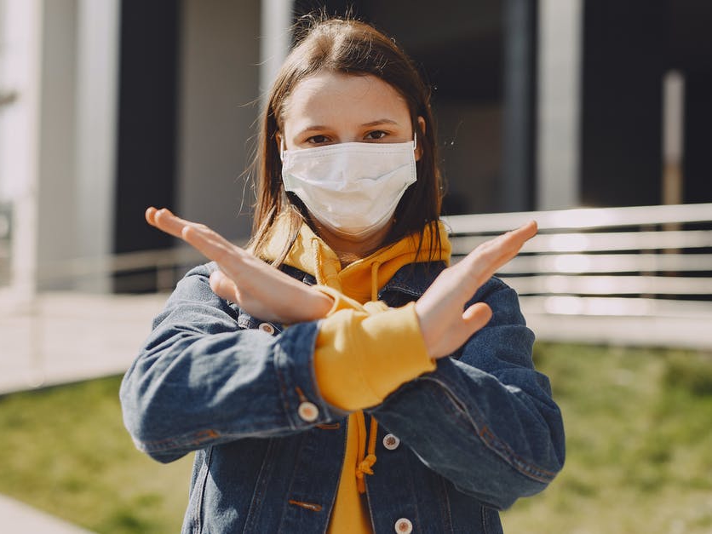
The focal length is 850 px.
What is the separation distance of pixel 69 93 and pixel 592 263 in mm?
12128

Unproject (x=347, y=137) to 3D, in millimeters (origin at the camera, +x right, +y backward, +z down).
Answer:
(-15, -1533, -234)

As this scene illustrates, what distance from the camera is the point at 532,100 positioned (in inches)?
468

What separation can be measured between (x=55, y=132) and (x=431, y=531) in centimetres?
1729

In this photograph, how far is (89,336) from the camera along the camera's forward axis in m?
10.8

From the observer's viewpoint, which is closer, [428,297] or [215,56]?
[428,297]

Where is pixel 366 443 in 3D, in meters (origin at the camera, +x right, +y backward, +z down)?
(0.02, -1.47, 0.31)

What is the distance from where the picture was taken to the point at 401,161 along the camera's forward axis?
5.17 feet

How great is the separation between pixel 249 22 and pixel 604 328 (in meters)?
12.7

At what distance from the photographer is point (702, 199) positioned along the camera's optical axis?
19679 mm

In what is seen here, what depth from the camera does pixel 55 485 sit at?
19.2 ft

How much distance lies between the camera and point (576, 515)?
4.64m

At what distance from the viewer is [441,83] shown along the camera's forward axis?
2076cm

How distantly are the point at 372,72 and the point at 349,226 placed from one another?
29 centimetres

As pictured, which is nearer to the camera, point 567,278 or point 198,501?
point 198,501

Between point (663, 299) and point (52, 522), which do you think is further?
point (663, 299)

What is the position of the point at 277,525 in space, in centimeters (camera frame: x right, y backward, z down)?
(-13, -141, 43)

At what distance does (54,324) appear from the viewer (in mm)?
12352

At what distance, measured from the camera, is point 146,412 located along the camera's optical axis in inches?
51.4

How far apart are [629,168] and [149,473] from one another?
7.36 meters

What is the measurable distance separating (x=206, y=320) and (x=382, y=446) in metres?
0.37

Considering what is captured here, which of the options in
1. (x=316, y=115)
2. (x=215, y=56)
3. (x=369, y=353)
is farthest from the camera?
(x=215, y=56)

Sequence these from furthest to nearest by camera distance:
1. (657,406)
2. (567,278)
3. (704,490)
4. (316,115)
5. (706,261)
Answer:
1. (706,261)
2. (567,278)
3. (657,406)
4. (704,490)
5. (316,115)
